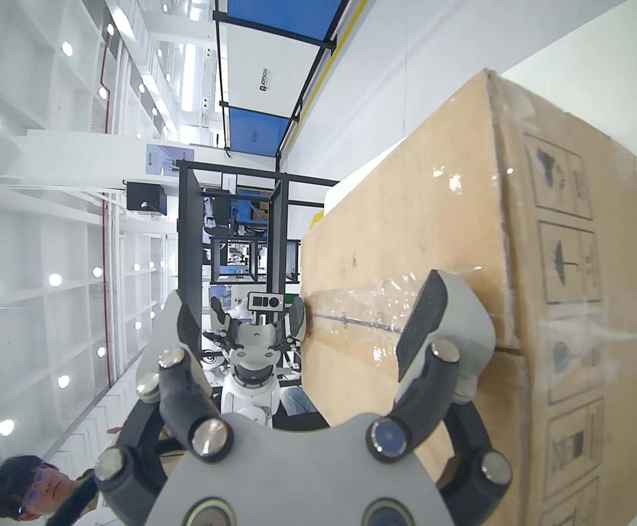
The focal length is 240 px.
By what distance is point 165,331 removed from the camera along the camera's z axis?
9.1cm

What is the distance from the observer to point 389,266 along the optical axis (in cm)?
16.7

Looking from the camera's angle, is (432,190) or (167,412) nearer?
(167,412)

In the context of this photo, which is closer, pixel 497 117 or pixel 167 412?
pixel 167 412

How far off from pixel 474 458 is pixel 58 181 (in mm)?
4295

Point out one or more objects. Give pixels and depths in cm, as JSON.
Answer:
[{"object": "umbrella", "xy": [560, 262], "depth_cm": 8.9}, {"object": "tape", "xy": [359, 318], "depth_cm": 21.0}, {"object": "box", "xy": [398, 223], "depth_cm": 15.7}]

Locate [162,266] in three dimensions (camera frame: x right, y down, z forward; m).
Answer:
(-3.232, 0.066, 5.225)

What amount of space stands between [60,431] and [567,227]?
5.36m

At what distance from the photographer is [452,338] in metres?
0.07

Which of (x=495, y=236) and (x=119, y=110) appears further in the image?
(x=119, y=110)

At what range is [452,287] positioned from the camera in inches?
3.35

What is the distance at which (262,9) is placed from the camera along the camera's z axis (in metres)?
1.85

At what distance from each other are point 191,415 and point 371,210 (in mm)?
173

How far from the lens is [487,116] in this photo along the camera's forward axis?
0.09m

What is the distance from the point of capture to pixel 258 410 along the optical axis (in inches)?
15.38

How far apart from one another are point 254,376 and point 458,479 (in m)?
0.34

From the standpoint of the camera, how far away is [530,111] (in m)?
0.09

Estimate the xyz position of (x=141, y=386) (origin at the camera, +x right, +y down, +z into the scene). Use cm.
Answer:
(-5.3, 3.8, 7.4)
